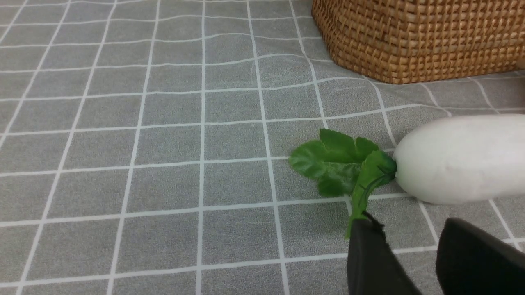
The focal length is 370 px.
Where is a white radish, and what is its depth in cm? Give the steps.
Position in the image: (460, 156)
Edge pixels: (458, 116), (462, 203)
Size in the image = √((462 - 458)² + (203 - 116)²) = 87 px
True size ≈ 5.3 cm
Distance from the camera = focal length × true size / size in the image = 370 × 5.3 / 87 = 22.5 cm
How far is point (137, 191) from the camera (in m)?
0.252
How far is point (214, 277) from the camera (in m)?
0.213
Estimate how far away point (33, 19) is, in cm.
40.1
